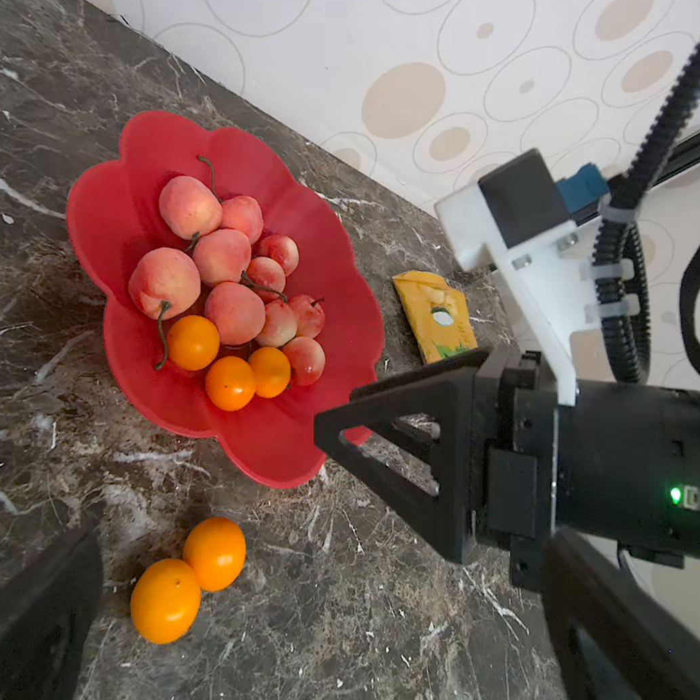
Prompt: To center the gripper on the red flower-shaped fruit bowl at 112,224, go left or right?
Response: left

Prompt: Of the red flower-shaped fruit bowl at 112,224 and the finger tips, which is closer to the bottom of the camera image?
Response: the finger tips

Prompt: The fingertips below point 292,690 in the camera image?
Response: no

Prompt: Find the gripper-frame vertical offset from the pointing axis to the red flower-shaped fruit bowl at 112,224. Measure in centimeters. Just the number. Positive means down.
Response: -0.2

